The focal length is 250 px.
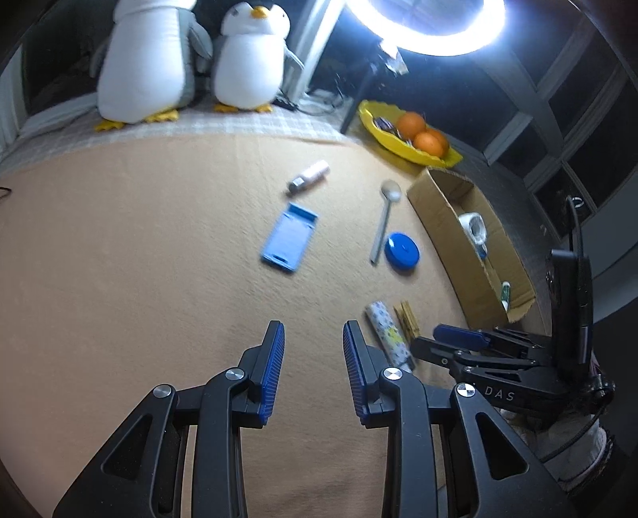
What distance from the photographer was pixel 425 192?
1.084ft

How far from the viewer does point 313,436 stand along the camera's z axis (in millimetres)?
165

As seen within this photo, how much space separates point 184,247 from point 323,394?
0.596 feet

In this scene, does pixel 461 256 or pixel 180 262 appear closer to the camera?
pixel 180 262

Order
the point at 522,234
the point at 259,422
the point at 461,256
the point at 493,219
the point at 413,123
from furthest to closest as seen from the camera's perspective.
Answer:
the point at 522,234 → the point at 413,123 → the point at 493,219 → the point at 461,256 → the point at 259,422

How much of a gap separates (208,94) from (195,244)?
0.363m

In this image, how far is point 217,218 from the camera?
0.236 meters

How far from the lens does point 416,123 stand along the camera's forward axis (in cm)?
45.5

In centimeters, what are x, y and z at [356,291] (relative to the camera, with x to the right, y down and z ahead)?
(4.3, 2.7, 24.9)

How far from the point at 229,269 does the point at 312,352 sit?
0.344 feet

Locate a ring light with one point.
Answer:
(438, 28)

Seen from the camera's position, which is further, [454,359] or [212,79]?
[212,79]

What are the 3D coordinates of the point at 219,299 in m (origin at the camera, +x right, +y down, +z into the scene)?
(-0.081, 0.030, 0.197)

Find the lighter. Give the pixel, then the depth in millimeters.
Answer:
[388,334], 224 millimeters

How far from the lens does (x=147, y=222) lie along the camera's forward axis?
0.671 feet

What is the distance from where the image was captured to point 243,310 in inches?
7.89

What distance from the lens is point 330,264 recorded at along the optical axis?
0.255 metres

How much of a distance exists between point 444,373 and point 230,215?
11.64 inches

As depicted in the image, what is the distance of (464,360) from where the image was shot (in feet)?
0.460
